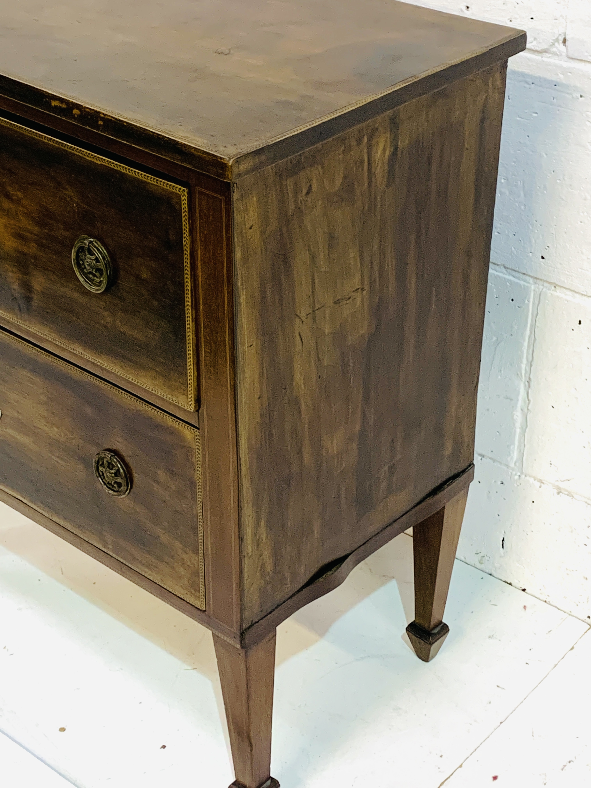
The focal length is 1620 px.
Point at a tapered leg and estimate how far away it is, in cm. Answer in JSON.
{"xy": [433, 576], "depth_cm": 178.6}
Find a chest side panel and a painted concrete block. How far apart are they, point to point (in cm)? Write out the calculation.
Chest side panel: pixel (360, 328), depth ≈ 148.5 cm
Painted concrete block: pixel (504, 367), depth ≈ 183.4 cm
Difference across the image ≈ 18.0 cm
Depth difference = 183.4 - 148.5 = 34.9 cm
Straight-line distance = √(difference across the image² + depth difference²) = √(18.0² + 34.9²) = 39.3 cm
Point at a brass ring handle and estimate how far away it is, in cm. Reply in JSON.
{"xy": [92, 264], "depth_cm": 142.8}
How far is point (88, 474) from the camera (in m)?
1.572
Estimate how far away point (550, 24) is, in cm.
163.4
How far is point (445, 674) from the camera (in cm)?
181.4
